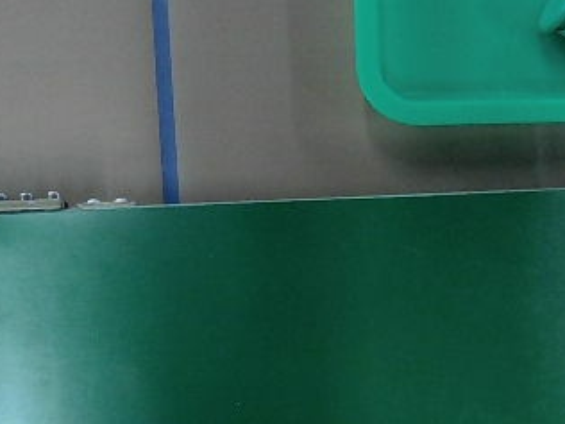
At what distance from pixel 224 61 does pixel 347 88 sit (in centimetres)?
8.0

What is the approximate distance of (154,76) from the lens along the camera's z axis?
20.53 inches

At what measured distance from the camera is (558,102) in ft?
1.738

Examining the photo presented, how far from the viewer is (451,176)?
21.45 inches

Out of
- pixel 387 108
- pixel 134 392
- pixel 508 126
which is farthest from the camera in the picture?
pixel 508 126

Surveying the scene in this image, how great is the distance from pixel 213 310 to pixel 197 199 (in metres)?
0.100

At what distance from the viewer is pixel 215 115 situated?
0.525 metres

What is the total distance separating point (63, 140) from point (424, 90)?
23.1 cm

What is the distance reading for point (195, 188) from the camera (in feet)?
1.708

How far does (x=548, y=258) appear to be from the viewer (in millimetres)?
472

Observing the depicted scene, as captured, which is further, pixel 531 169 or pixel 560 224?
pixel 531 169

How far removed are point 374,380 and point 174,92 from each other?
0.217m

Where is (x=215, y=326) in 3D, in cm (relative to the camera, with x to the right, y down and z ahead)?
(-3.6, 6.2, 44.2)

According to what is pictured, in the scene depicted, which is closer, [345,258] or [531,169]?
[345,258]

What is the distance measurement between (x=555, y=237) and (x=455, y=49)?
5.73 inches

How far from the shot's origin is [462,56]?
0.548 metres

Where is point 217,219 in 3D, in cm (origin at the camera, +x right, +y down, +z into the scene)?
(-3.5, 0.4, 44.6)

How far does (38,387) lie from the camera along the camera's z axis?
1.402 feet

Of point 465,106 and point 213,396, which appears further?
point 465,106

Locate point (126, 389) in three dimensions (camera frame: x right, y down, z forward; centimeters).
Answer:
(-8.4, 9.5, 43.3)

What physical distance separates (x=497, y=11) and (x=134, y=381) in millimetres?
330

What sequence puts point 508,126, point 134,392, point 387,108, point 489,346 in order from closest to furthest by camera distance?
point 134,392
point 489,346
point 387,108
point 508,126

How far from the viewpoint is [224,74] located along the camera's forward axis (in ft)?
1.731
